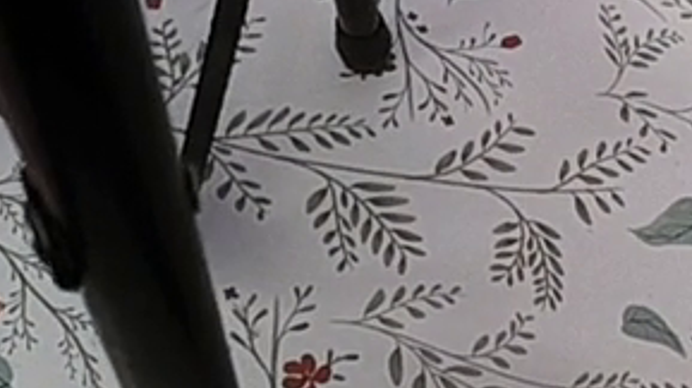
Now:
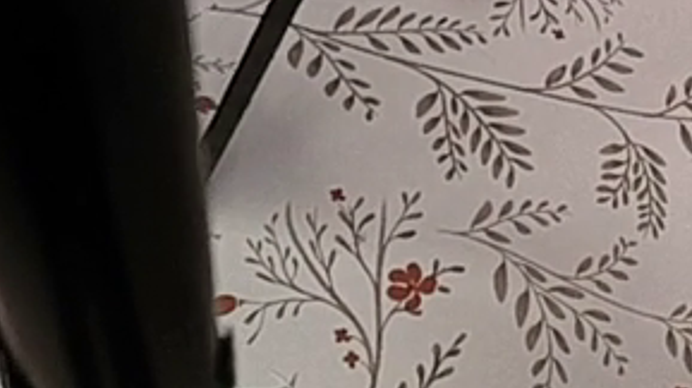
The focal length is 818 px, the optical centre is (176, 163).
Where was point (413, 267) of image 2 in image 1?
[307, 358]
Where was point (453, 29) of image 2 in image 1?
[342, 125]
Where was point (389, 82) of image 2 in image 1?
[279, 181]
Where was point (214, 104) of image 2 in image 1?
hidden
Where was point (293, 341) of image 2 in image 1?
out of view
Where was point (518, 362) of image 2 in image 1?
out of view
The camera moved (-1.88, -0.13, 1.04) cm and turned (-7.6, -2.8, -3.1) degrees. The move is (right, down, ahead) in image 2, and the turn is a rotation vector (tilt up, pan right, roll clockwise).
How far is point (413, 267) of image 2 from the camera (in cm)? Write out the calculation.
In image 1: (307, 358)
Lens distortion: too large to triangulate
Depth by eye ~ 21.3 cm
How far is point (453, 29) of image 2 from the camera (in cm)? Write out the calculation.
In image 1: (342, 125)
Lens distortion: too large to triangulate
Depth by eye ~ 24.4 cm
